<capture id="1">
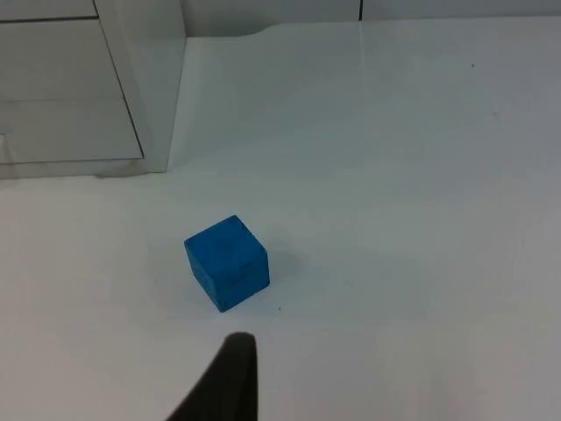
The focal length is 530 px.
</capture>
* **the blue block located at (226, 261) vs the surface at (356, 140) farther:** the surface at (356, 140)
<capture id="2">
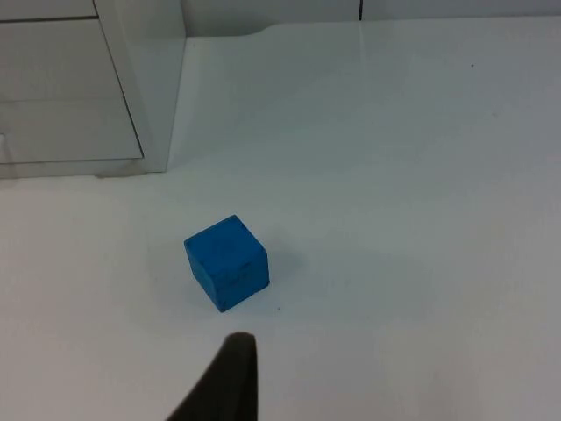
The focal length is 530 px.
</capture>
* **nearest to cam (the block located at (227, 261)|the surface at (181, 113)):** the block located at (227, 261)
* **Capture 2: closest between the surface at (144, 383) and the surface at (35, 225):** the surface at (144, 383)
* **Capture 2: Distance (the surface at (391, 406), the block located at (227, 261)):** 6.3 in
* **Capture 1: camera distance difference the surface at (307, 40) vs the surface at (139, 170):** 5.9 in
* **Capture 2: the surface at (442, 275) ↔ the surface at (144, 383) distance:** 10.2 in
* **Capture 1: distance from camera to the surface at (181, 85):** 25.5 in
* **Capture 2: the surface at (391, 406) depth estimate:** 15.3 in
